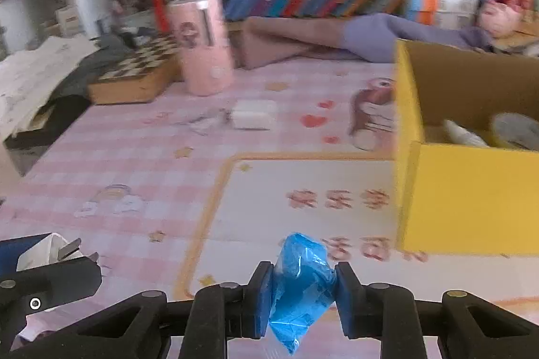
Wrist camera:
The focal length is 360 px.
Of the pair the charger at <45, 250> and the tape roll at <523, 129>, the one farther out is the tape roll.
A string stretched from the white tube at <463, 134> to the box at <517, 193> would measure 0.159 m.
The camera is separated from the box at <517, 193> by 0.237 m.
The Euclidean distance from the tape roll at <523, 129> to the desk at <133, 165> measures 0.518 m.
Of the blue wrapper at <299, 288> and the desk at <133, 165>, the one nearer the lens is the blue wrapper.
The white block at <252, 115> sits 0.458 m from the camera.
